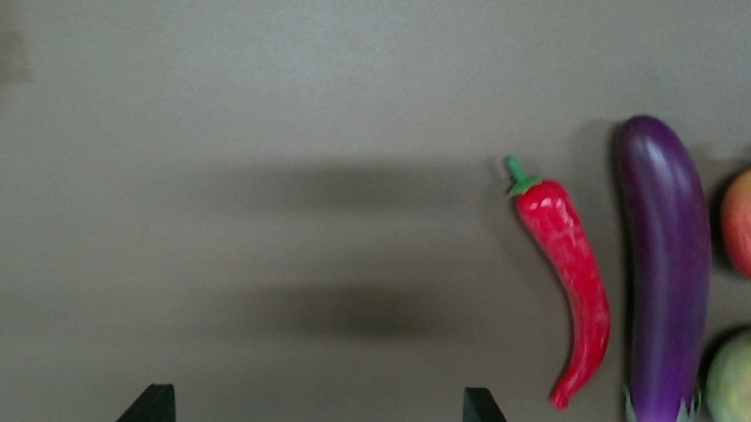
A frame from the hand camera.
Is the x-value of the eggplant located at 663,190 larger than that of the chili pepper located at 544,207 in the image?
(A) yes (B) no
Answer: A
After rotating the image a quarter turn to the right, would the eggplant sit above or below the chili pepper located at 544,207?
(A) above (B) below
Answer: B
